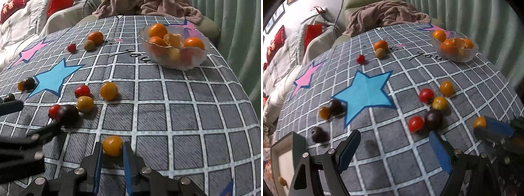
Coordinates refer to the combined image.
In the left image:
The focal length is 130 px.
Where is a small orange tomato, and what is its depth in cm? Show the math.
Pixel: (112, 145)
Opposite edges: (110, 156), (113, 135)
Apparent size = √((113 - 110)² + (156 - 135)²) = 21 px
Physical size ≈ 2.0 cm
Depth = focal length · physical size / apparent size = 130 · 2.0 / 21 = 12.4 cm
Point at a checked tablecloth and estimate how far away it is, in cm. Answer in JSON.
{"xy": [189, 117], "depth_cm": 13.6}
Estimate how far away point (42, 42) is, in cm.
46.0
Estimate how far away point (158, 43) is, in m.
0.170
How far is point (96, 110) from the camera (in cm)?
16.5
